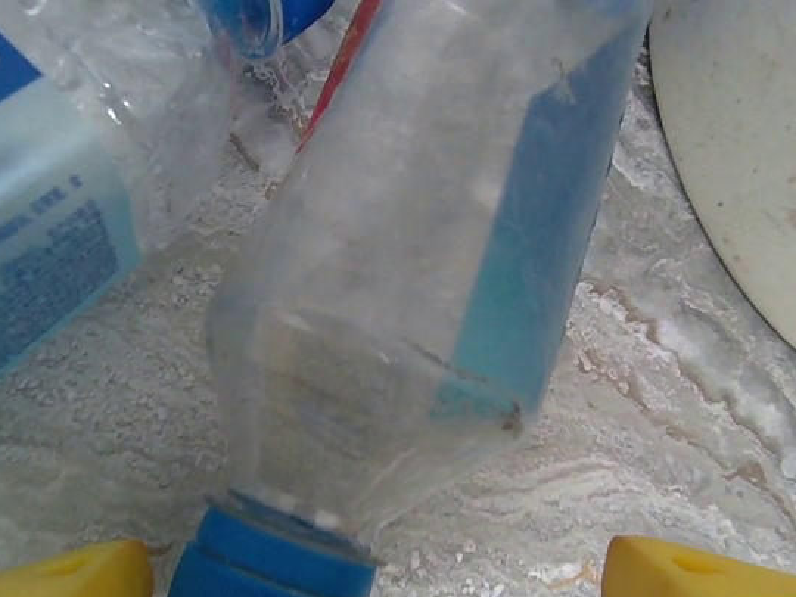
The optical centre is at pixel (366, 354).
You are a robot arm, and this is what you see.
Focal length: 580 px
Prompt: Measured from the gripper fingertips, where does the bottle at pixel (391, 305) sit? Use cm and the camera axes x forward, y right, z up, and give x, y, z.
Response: (-0.8, 0.2, 4.2)

